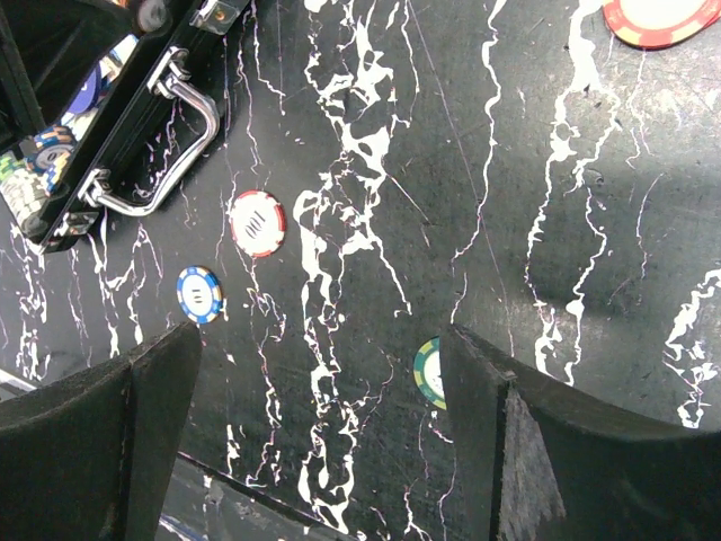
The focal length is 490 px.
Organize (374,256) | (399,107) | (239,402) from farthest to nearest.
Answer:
(239,402), (374,256), (399,107)

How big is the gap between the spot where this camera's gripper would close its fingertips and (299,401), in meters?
0.17

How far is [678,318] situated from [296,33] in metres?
0.23

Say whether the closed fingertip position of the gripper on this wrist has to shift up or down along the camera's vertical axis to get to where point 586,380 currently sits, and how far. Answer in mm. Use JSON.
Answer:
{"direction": "down", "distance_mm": 30}

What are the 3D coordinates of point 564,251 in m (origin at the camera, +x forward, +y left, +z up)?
(0.217, -0.089, 0.008)

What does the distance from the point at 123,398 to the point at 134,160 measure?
0.946ft

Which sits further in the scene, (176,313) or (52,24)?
(176,313)

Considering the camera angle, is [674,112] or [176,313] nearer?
[674,112]

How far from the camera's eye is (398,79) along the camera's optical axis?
0.24m

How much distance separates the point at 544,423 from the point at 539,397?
1.3 centimetres

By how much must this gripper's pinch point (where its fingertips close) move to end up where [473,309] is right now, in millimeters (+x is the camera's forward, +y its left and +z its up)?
(92, -69, 0)

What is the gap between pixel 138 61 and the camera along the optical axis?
0.26 meters

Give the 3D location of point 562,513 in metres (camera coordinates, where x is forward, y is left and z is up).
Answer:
(0.068, -0.028, -0.034)

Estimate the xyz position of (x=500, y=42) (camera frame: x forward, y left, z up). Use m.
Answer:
(0.213, -0.060, 0.098)

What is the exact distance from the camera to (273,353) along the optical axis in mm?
310

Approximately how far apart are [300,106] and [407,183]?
0.08 meters

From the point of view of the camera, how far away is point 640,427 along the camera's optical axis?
0.223 ft

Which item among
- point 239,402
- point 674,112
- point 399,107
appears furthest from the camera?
point 239,402

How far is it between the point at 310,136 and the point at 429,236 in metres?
0.09

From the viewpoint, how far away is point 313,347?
294mm

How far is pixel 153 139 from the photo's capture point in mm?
327

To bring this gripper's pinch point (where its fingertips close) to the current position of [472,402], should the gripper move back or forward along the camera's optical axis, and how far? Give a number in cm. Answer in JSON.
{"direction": "back", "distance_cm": 3.7}

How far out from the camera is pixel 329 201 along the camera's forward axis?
0.27 m

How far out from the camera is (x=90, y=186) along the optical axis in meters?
0.32

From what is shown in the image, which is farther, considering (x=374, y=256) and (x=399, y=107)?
(x=374, y=256)

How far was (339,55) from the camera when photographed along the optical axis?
250 millimetres

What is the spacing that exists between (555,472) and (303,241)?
22.6 centimetres
